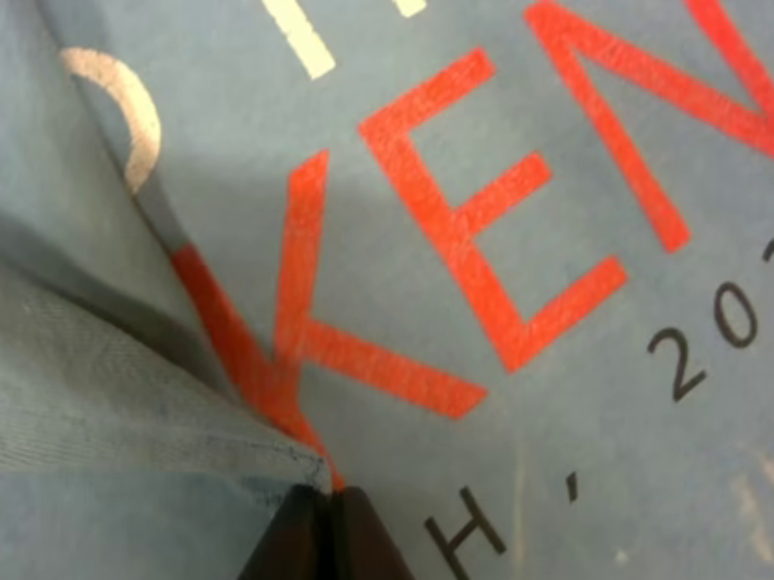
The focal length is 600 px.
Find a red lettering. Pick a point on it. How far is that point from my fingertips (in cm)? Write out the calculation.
Where the fingertips would meet: at (323, 519), depth ≈ 9.5 cm
Red lettering: at (450, 227), depth ≈ 11.7 cm
Forward = object depth − fingertip depth = 11.7 − 9.5 = 2.2 cm
Right of the fingertips ≈ 2.5 cm
Down from the fingertips ≈ -4.9 cm
Total distance = √(forward² + right² + down²) = √(2.2² + 2.5² + (-4.9)²) = 5.9 cm
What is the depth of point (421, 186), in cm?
11.6
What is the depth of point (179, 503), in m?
0.106
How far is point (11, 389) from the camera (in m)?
0.098
